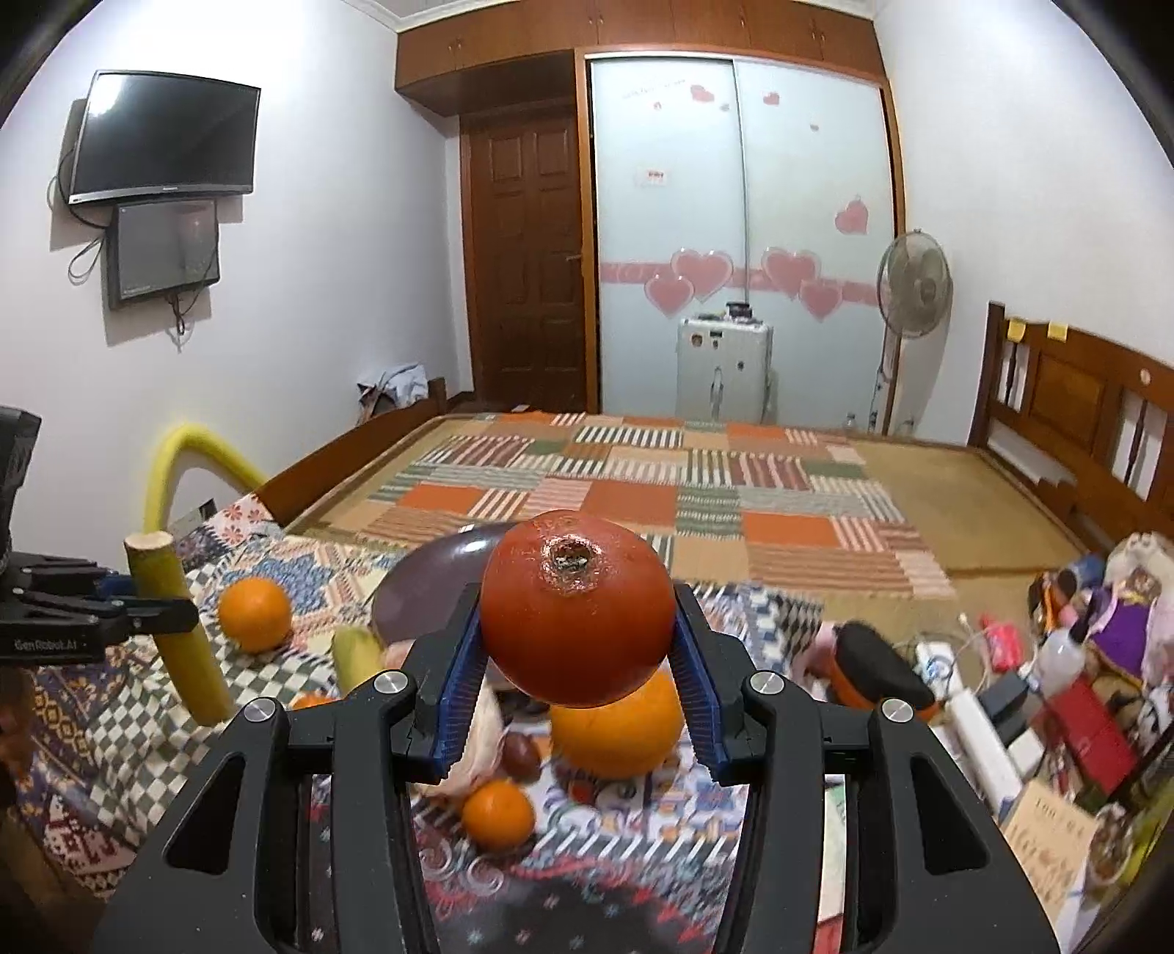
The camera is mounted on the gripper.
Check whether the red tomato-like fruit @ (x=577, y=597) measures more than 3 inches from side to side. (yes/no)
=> no
